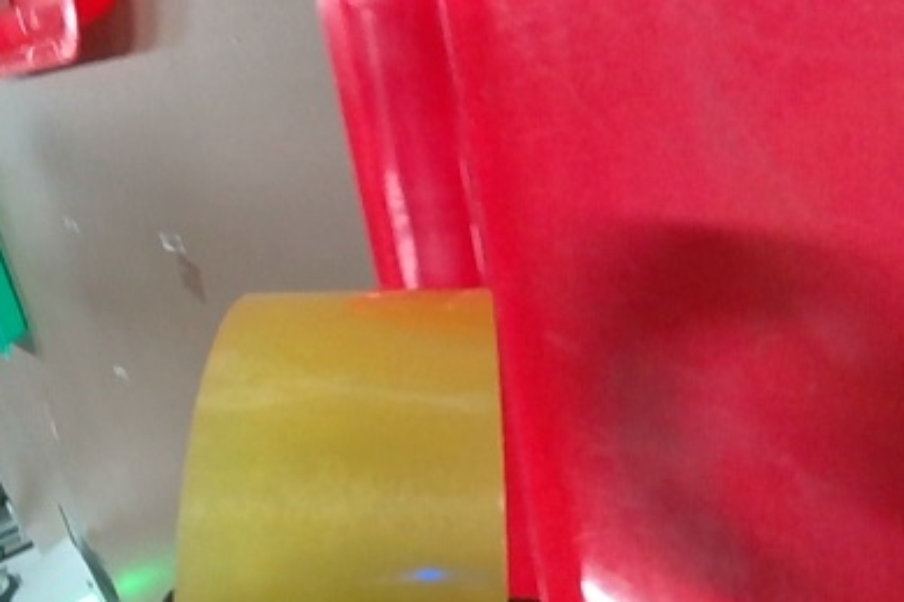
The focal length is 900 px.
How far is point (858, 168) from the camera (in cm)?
19.0
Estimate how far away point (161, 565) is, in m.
0.875
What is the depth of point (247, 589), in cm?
12.9
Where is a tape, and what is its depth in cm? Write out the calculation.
Pixel: (345, 547)
Opposite edges: (177, 581), (505, 581)
Size in pixels = 505 - 177 = 328 px
Actual size ~ 4.7 cm
Depth = focal length * actual size / size in pixels = 900 * 4.7 / 328 = 12.9 cm
